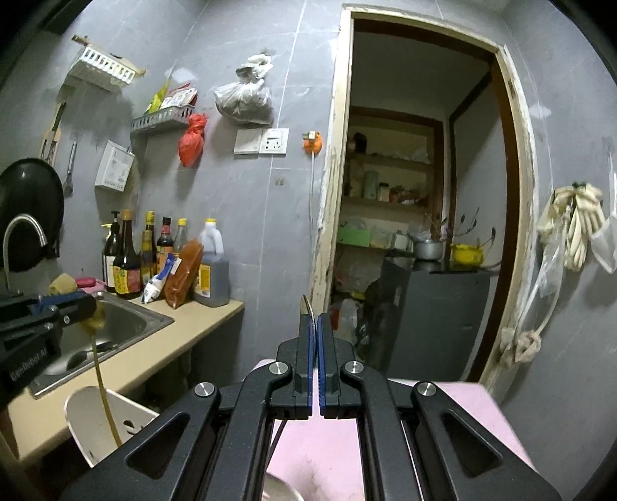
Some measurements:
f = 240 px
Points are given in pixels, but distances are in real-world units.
What distance is there between point (471, 143) and point (244, 102)?
Answer:
57.7 inches
At what distance from the camera does point (405, 396) appear?
Answer:
2.6 inches
What is the Euclidean distance between point (405, 396) and point (225, 114)?
Answer:
29.9 inches
Of point (304, 71) and point (415, 70), which lies nearer to the camera?
Answer:
point (304, 71)
need distance point (304, 71) to point (154, 246)
Answer:
30.7 inches
Camera-to-point (471, 143) range?
Answer:
46.8 inches
